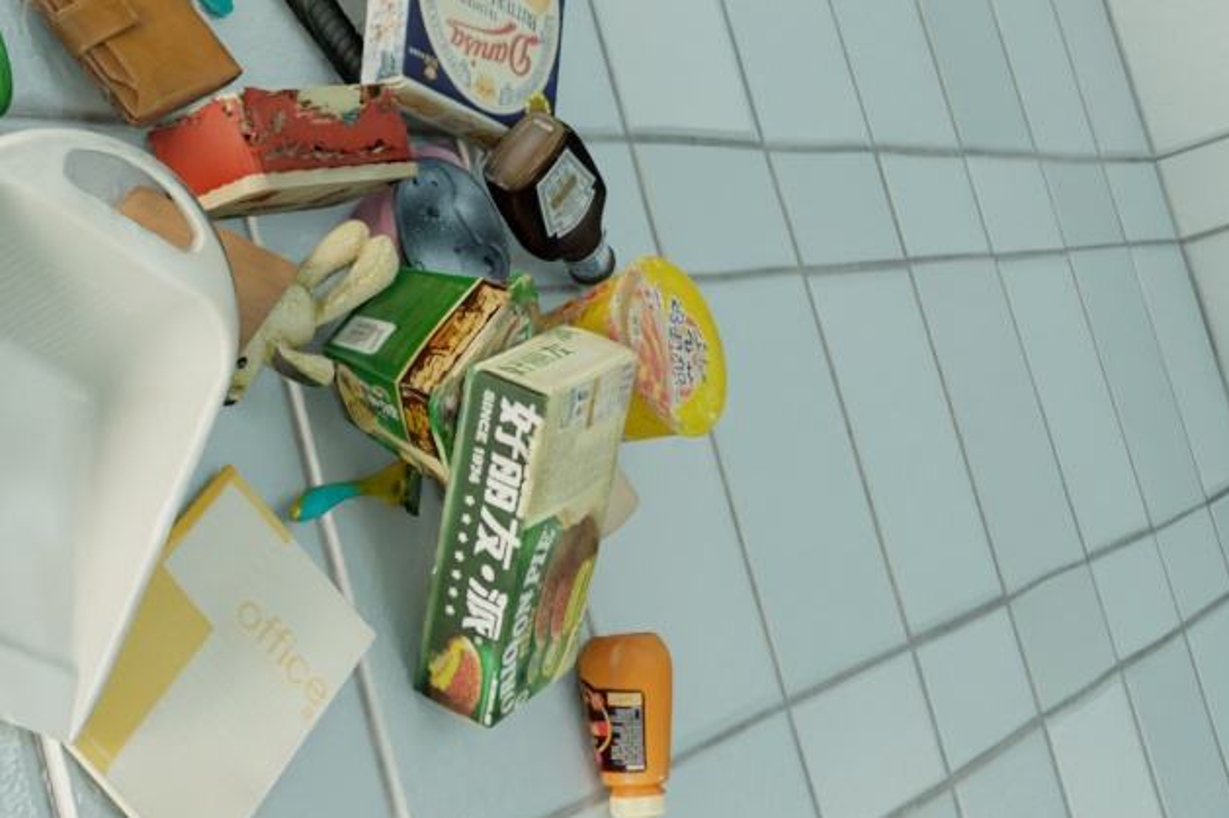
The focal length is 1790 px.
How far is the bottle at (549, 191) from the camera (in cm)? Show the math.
Edge pixels: (510, 126), (602, 281)
Real span ~ 13.6 cm
Span in the image = sqrt((602 - 510)**2 + (281 - 126)**2) = 180 px
Depth = focal length * real span / span in the image = 1790 * 13.6 / 180 = 135.2 cm
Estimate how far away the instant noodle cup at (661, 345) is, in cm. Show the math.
Edge pixels: (604, 280), (708, 433)
Real span ~ 13.9 cm
Span in the image = sqrt((708 - 604)**2 + (433 - 280)**2) = 185 px
Depth = focal length * real span / span in the image = 1790 * 13.9 / 185 = 134.5 cm
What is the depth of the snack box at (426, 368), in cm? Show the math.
Edge pixels: (521, 275), (408, 462)
Real span ~ 14.0 cm
Span in the image = sqrt((521 - 408)**2 + (462 - 275)**2) = 218 px
Depth = focal length * real span / span in the image = 1790 * 14.0 / 218 = 115.0 cm
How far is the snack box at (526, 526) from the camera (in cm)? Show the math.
Edge pixels: (559, 326), (488, 727)
Real span ~ 26.0 cm
Span in the image = sqrt((559 - 488)**2 + (727 - 326)**2) = 407 px
Depth = focal length * real span / span in the image = 1790 * 26.0 / 407 = 114.3 cm
